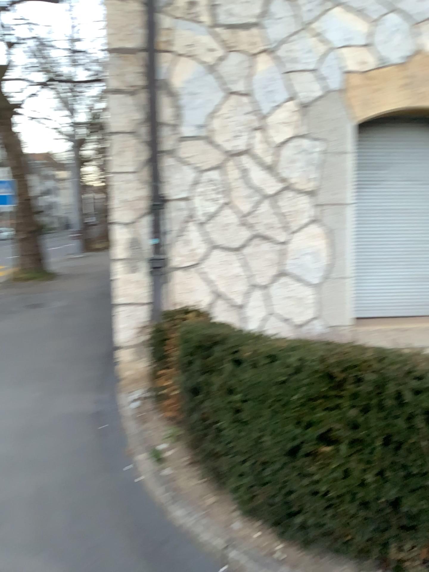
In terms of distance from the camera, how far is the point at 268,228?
420cm

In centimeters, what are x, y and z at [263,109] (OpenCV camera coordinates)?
(44, -149, 412)

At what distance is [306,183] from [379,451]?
291 centimetres

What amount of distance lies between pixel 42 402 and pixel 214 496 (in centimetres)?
233

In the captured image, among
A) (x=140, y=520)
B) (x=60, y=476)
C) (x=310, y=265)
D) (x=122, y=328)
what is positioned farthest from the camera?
(x=310, y=265)

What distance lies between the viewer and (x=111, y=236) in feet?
13.1

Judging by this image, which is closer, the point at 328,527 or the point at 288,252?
the point at 328,527

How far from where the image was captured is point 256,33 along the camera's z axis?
13.2 feet

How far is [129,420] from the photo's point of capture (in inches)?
136

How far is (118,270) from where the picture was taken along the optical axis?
3.98 meters

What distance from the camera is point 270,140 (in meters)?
4.15

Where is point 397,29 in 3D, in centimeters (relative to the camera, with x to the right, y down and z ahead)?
(163, -222, 418)

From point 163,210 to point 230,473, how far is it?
8.06 feet

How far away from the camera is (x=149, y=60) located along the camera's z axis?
12.8 feet

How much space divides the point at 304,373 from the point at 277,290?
2313 millimetres

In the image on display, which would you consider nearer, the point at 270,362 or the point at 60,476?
the point at 270,362

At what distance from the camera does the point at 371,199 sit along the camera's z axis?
469 cm

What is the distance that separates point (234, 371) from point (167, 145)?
8.11ft

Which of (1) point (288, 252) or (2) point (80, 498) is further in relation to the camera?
(1) point (288, 252)

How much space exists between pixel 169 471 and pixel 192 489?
0.26 meters

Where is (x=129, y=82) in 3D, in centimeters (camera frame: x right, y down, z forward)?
(-69, -161, 386)

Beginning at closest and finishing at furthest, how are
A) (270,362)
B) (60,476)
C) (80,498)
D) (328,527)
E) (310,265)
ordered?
(328,527)
(270,362)
(80,498)
(60,476)
(310,265)

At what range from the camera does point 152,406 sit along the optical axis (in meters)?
3.15
